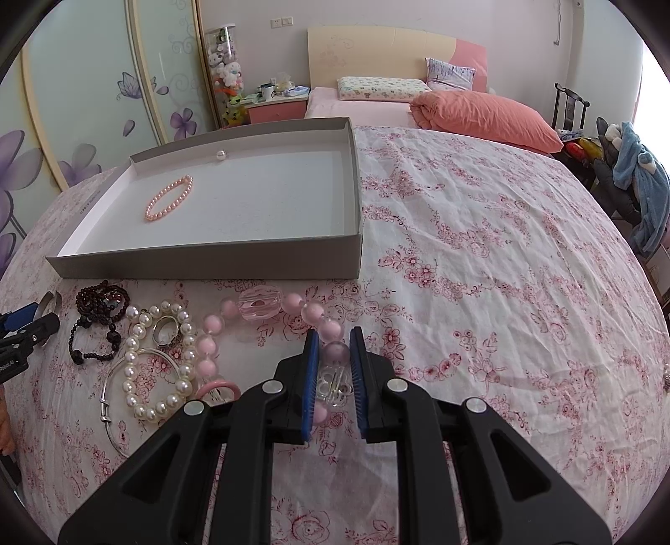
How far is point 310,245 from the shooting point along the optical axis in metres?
0.128

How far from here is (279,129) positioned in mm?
263

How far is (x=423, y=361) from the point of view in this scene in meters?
0.118

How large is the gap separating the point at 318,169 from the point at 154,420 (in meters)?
0.236

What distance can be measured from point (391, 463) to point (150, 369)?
0.452 feet

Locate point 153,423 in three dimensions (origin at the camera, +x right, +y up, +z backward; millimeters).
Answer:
(-96, -80, -94)

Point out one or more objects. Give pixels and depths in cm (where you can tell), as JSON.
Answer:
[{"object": "orange pillow", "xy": [481, 117], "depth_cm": 79.2}, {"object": "pearl bracelet", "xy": [138, 360]}, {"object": "silver ring", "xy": [166, 330]}, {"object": "floral cloth", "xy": [502, 273], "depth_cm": 15.1}, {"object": "pink bead necklace", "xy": [292, 305]}, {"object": "tray", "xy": [209, 263], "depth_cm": 13.8}]

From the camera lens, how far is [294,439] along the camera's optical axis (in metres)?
0.060

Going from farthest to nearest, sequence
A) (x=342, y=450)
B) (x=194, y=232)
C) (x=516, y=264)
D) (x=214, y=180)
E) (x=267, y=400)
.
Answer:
(x=214, y=180) > (x=194, y=232) > (x=516, y=264) > (x=342, y=450) > (x=267, y=400)

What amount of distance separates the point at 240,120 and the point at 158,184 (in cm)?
189.2

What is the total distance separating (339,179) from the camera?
218 mm

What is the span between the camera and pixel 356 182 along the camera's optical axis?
166 millimetres

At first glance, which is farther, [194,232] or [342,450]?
[194,232]

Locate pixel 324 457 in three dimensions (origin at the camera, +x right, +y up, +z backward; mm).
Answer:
(-4, -80, -91)

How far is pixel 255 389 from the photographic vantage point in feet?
0.231

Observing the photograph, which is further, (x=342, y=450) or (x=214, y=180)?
(x=214, y=180)

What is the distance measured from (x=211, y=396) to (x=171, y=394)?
0.070 feet

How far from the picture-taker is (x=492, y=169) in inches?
9.53
